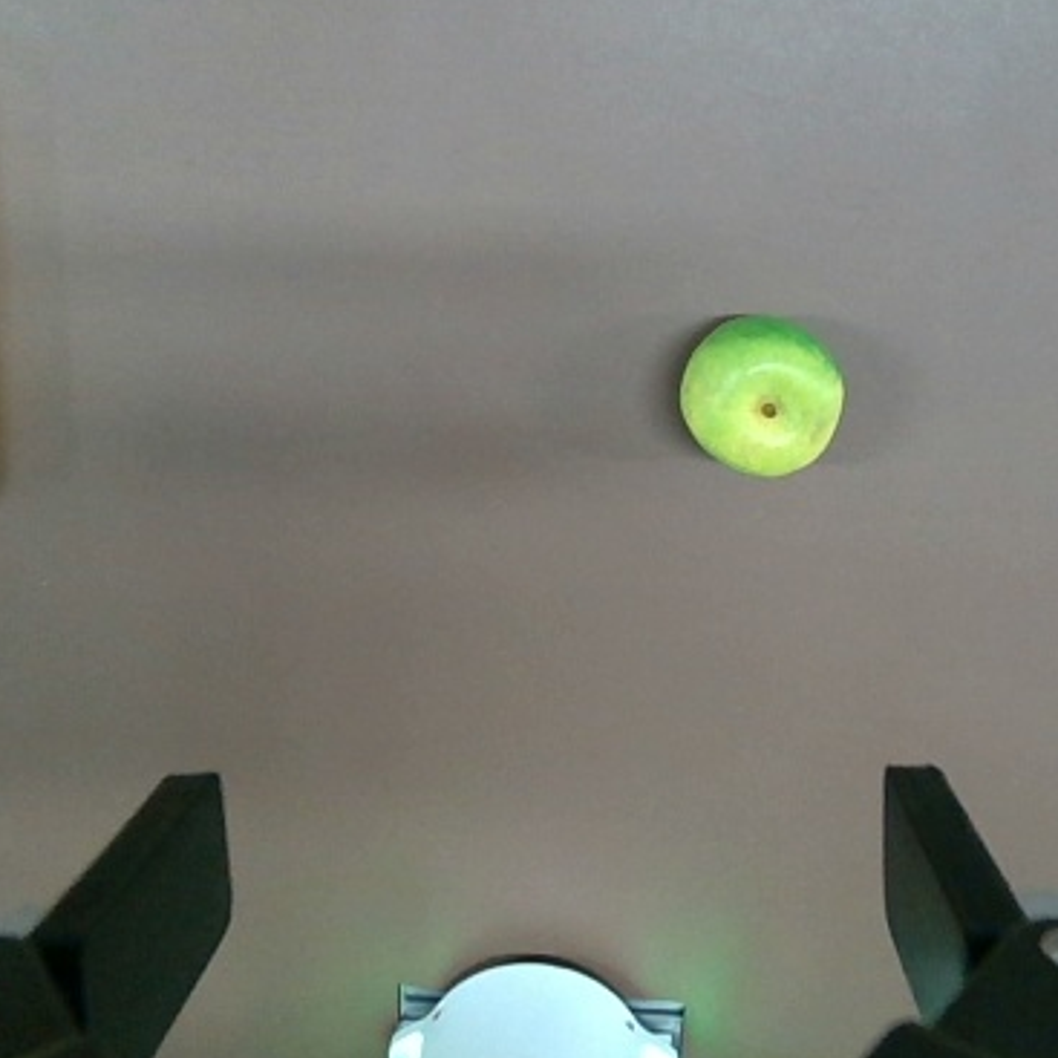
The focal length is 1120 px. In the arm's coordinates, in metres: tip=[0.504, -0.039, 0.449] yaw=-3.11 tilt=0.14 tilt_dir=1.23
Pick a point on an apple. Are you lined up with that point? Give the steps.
Apple: at (762, 396)
Spot straight below the gripper: (642, 294)
Offset right in the picture ≈ 0.062 m
Offset up in the picture ≈ -0.042 m
Picture right, in the arm's axes = (cos(yaw), sin(yaw)) = (cos(-3.11), sin(-3.11)) = (-1.000, -0.032)
Picture up, in the arm's axes = (-sin(yaw), cos(yaw)) = (0.032, -1.000)
Move = offset right × picture right + offset up × picture up = 0.062 × (-1.000, -0.032) + (-0.042) × (0.032, -1.000) = (-0.063, 0.040) m
Target = tip + move = (0.504, -0.039) + (-0.063, 0.040) = (0.441, 0.001) m
Distance to move = √((-0.063)² + 0.040²) = 0.075 m
Lined up (within 0.02 m)? 0.075 ≥ 0.02, so no
